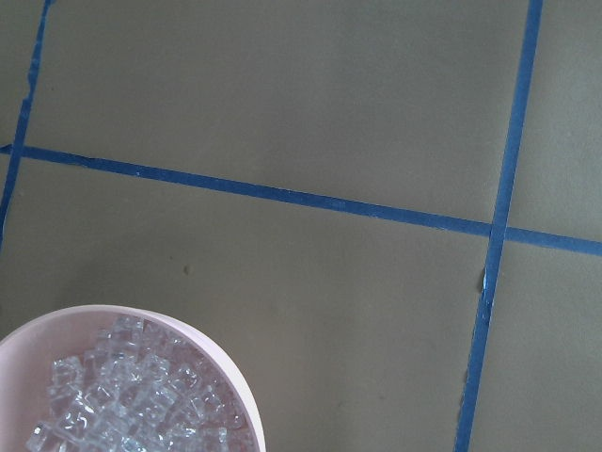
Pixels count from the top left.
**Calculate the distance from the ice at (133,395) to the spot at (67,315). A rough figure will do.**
8 cm

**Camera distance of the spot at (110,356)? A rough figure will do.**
31 cm

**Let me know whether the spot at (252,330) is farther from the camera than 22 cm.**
yes

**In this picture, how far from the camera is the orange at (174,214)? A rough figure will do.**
I can't tell, because I don't see any orange.

